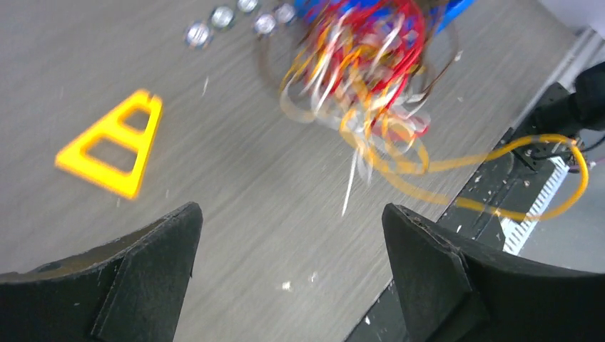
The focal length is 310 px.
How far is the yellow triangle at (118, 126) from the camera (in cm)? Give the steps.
Physical size ≈ 12.0 cm
Edge pixels: (93, 182), (133, 94)
Size in pixels = √((133 - 93)² + (182 - 94)²) = 97 px
Distance from the camera = focal length × physical size / size in pixels = 310 × 12.0 / 97 = 38.4 cm
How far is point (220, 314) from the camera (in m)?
0.364
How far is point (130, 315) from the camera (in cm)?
8.4
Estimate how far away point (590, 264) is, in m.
0.498
